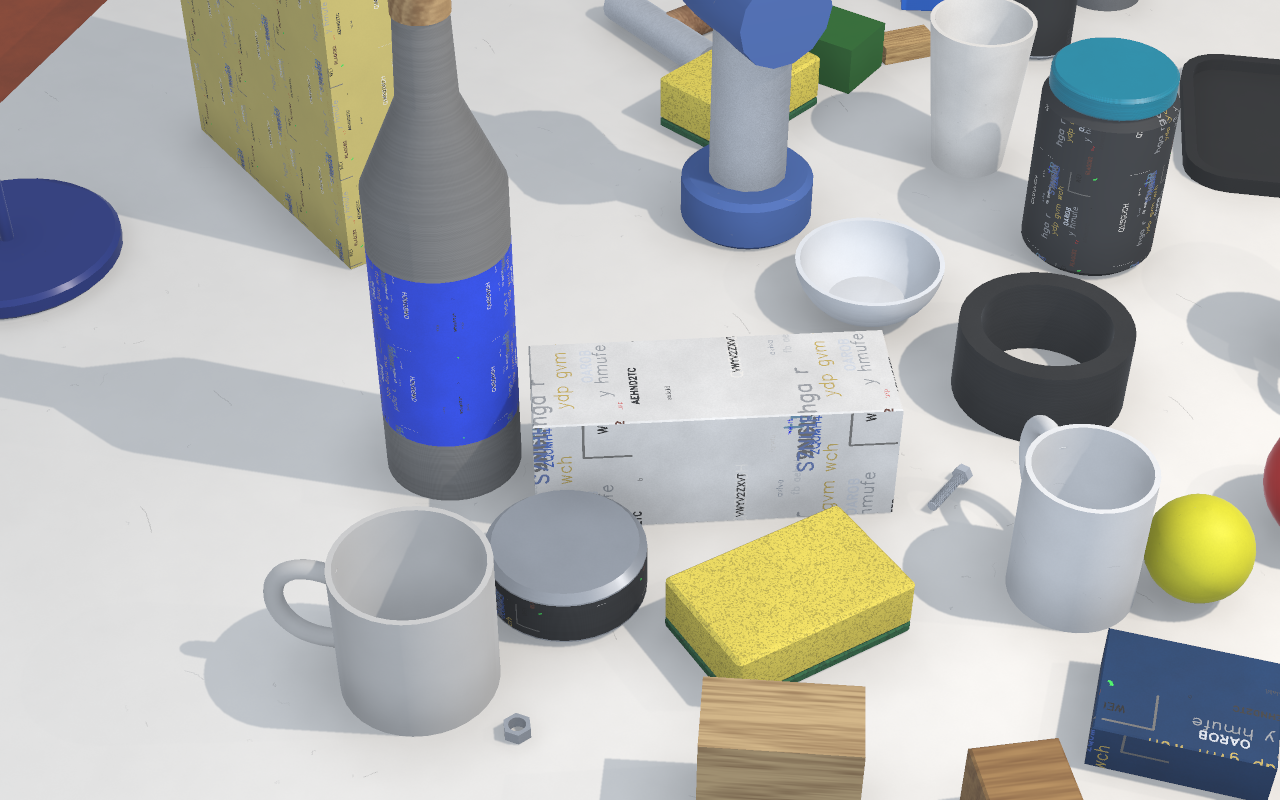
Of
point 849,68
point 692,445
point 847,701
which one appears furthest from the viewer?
point 849,68

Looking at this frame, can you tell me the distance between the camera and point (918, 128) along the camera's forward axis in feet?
4.62

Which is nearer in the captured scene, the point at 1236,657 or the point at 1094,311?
the point at 1236,657

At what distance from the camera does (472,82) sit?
57.25 inches

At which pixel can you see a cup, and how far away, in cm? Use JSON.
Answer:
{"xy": [976, 81], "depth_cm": 130.5}

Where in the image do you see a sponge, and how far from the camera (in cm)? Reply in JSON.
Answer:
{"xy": [790, 601], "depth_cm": 101.1}

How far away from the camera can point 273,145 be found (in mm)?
1305

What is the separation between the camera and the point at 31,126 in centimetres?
140.9

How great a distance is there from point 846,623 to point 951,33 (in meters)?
0.50

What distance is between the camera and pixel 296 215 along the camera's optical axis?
1.32 meters

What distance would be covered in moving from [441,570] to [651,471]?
0.425 ft

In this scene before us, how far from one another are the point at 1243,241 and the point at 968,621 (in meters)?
0.40

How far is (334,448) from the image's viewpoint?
1.15 m

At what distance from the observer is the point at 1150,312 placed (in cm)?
124.9

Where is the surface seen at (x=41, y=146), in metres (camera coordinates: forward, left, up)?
(1.389, 0.412, 0.174)

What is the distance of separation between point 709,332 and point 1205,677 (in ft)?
1.26

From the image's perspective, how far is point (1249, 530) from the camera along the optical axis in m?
1.03

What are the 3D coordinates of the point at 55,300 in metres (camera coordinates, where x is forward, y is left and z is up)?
(1.245, 0.360, 0.061)

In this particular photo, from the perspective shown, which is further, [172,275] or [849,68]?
[849,68]
